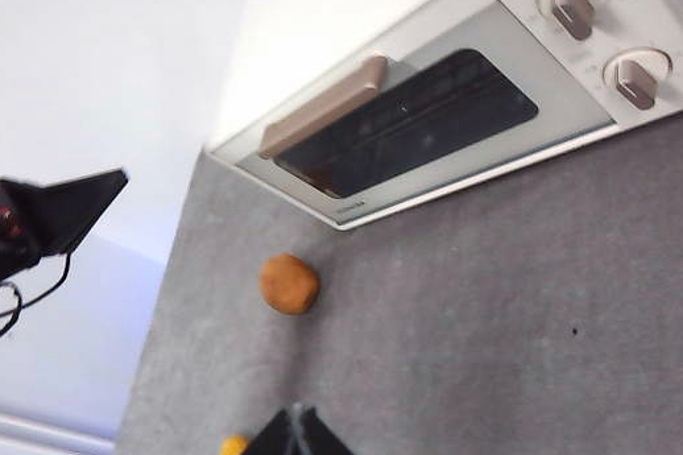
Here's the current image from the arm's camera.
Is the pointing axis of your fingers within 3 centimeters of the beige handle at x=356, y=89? no
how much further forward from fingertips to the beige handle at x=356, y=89 Estimated 316 millimeters.
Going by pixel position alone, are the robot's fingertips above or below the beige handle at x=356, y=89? In the picture, the robot's fingertips are below the beige handle at x=356, y=89.
